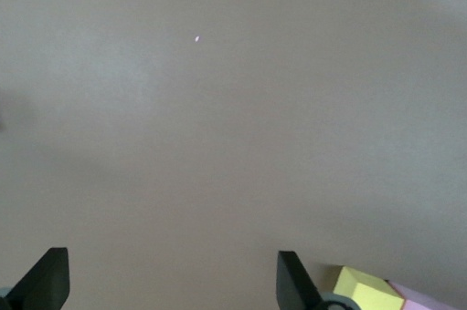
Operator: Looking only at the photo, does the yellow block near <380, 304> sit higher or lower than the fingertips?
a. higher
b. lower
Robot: b.
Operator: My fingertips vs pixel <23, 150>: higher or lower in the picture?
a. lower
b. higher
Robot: a.
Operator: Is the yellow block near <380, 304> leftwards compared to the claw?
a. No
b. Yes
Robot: a.
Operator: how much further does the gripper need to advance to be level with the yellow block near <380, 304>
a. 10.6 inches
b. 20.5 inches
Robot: a.
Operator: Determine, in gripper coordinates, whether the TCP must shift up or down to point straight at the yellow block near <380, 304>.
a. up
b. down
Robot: b.
